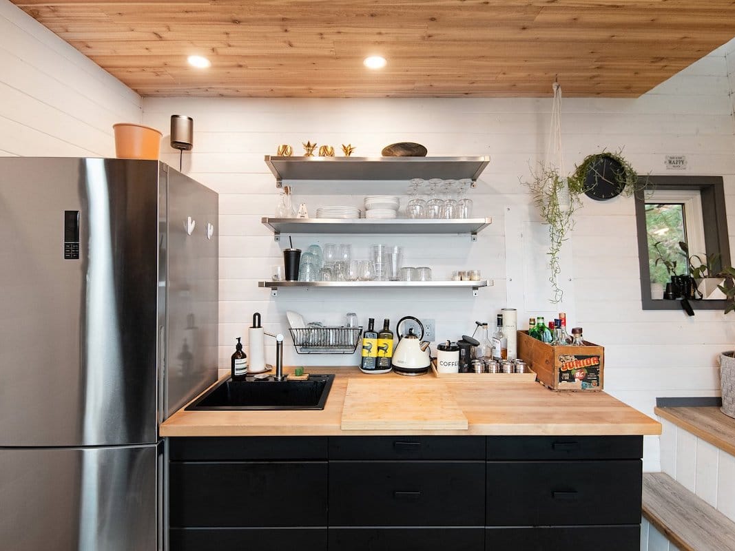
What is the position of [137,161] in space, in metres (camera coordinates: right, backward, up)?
(-0.87, -1.45, 0.43)

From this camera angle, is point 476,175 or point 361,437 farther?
point 476,175

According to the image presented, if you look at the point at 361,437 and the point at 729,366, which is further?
the point at 729,366

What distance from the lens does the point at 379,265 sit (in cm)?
217

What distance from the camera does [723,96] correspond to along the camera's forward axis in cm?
239

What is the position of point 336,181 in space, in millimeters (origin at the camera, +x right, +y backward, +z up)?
(-187, -2328, 561)

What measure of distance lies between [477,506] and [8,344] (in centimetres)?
187

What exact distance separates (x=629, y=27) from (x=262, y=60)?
1.68m

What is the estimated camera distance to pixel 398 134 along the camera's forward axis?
2.35 m

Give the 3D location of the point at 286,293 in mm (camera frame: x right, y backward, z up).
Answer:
(-485, -2310, -105)

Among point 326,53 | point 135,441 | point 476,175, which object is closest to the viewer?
point 135,441

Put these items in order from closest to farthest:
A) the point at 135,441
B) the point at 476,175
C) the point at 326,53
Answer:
the point at 135,441 → the point at 326,53 → the point at 476,175

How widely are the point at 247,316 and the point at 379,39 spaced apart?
161 cm

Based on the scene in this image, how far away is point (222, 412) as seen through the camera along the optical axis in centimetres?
162

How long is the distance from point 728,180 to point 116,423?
340 cm

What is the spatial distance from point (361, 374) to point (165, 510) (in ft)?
3.52

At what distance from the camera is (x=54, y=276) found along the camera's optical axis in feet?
4.66

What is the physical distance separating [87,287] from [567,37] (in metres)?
2.27

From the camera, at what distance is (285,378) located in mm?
2040

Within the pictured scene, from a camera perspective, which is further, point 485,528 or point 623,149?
point 623,149

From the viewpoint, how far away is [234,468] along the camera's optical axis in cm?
151

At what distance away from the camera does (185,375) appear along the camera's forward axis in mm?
1711

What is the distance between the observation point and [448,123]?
7.74 feet
